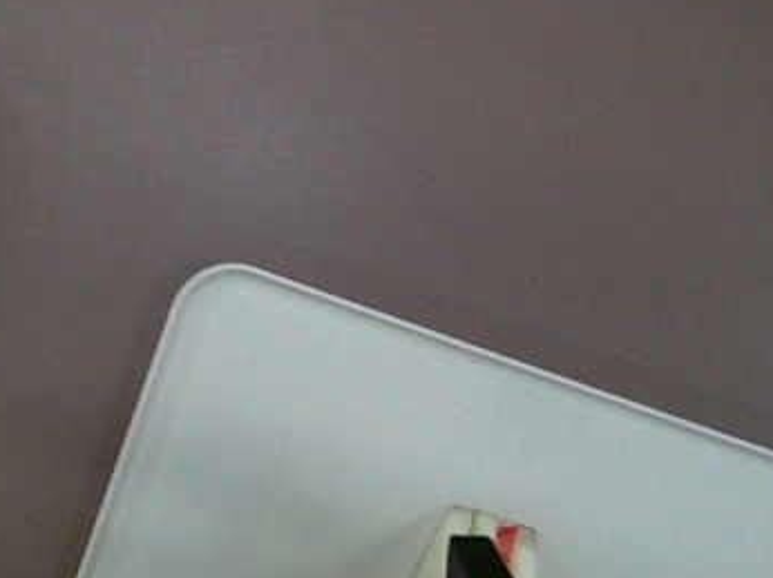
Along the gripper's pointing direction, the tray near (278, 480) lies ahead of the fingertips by 0.291 meters.
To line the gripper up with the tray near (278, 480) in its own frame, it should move 0.022 meters to the right and 0.111 meters down.
